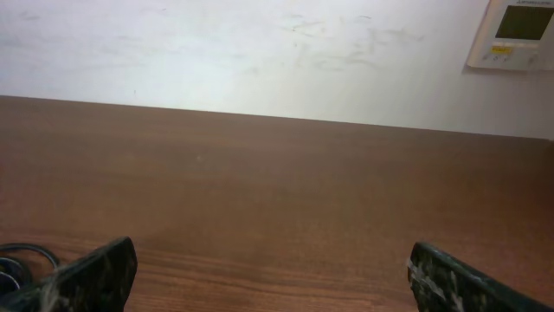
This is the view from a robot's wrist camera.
Operator: Which is nearer to us in this shot, point (203, 50) or point (280, 174)? Tell me briefly.
Robot: Point (280, 174), it seems.
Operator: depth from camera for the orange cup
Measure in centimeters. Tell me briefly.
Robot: I can't see the orange cup here.
Operator: Let me check the distance from the small pale wall panel at (519, 31) to point (452, 42). Measure in centimeters. Tell me briefly.
Robot: Around 10.8 cm.
Operator: Does point (101, 258) or point (86, 101) sit farther from the camera? Tell me briefly.
Robot: Point (86, 101) is the more distant one.
